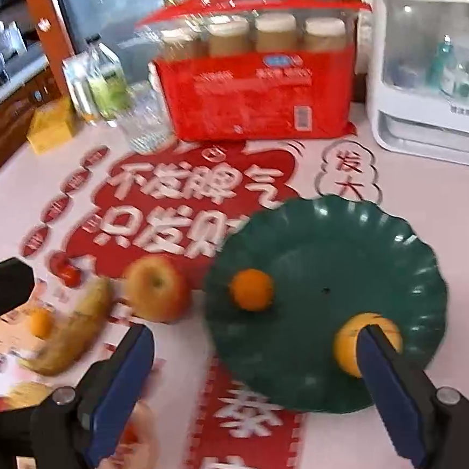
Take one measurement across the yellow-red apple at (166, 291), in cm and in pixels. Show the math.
True size: about 7.3 cm
Edges: (120, 279), (192, 298)
Size in pixels = sqrt((192 - 120)^2 + (298 - 279)^2) = 74 px
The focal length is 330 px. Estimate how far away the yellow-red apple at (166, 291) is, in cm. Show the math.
Distance = focal length * true size / size in pixels = 330 * 7.3 / 74 = 32.6 cm
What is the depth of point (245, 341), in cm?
29.0
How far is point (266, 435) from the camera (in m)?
0.247
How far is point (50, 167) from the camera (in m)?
0.558
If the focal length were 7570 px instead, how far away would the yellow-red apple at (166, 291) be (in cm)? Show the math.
Distance = focal length * true size / size in pixels = 7570 * 7.3 / 74 = 746.8 cm
